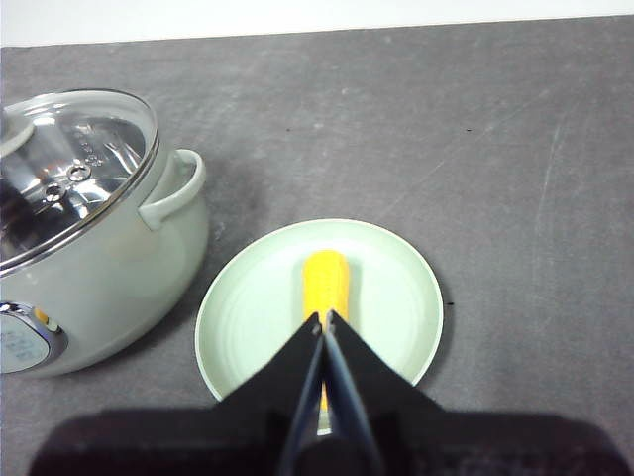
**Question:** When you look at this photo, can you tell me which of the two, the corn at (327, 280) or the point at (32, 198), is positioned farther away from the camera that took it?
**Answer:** the point at (32, 198)

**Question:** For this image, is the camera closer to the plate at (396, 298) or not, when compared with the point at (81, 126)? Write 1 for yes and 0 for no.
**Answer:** 1

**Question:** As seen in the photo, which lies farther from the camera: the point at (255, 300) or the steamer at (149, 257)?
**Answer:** the point at (255, 300)

